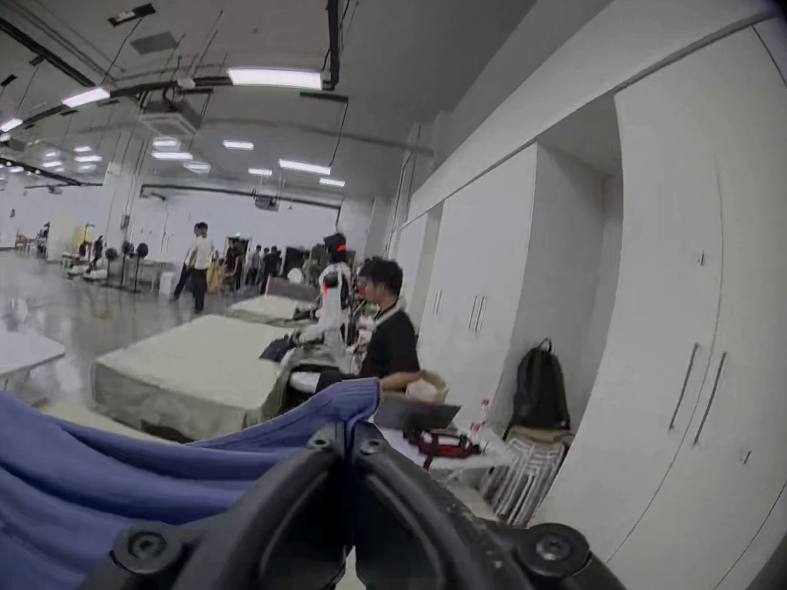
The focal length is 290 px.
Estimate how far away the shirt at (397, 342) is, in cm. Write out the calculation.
True span ≈ 28.1 cm
Edge pixels: (367, 347), (416, 340)
Span in pixels = √((416 - 367)² + (347 - 340)²) = 49 px
Depth = focal length · true span / span in pixels = 290 · 28.1 / 49 = 166.3 cm
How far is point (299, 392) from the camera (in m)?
2.25
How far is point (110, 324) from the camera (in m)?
3.09
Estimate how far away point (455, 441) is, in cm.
100.9
